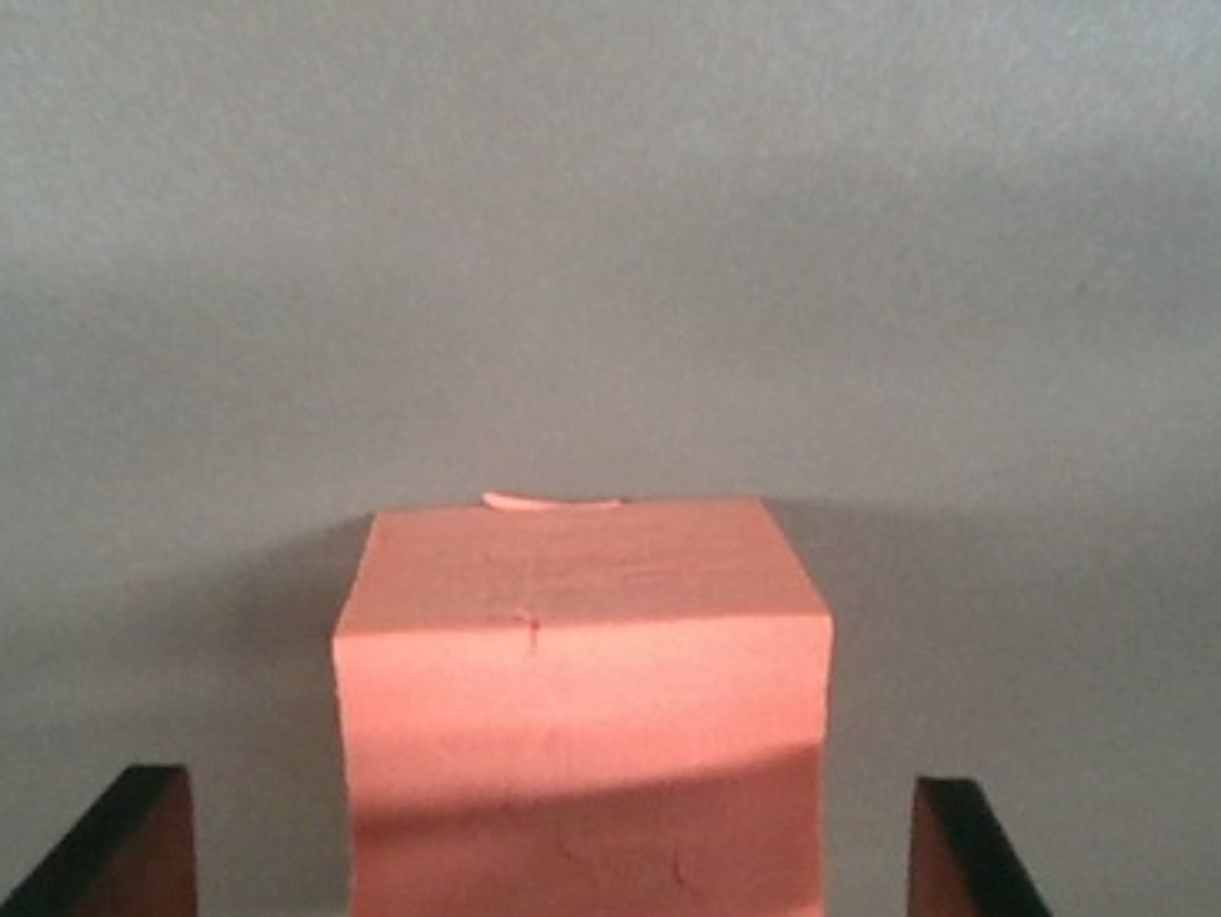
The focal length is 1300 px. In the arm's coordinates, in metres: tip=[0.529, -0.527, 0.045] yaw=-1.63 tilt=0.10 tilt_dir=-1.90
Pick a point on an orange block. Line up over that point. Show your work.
Orange block: pixel (585, 781)
Spot straight below the gripper: (553, 856)
Error right in the picture ≈ 0.004 m
Error up in the picture ≈ 0.013 m
Picture right, in the arm's axes = (cos(yaw), sin(yaw)) = (cos(-1.63), sin(-1.63)) = (-0.059, -0.998)
Picture up, in the arm's axes = (-sin(yaw), cos(yaw)) = (0.998, -0.059)
Move = error right × picture right + error up × picture up = 0.004 × (-0.059, -0.998) + 0.013 × (0.998, -0.059) = (0.013, -0.005) m
Goal = tip + move = (0.529, -0.527) + (0.013, -0.005) = (0.542, -0.532) m
Distance to move = √(0.013² + (-0.005)²) = 0.014 m
Lined up before the move (within 0.02 m)? 0.014 < 0.02, so yes
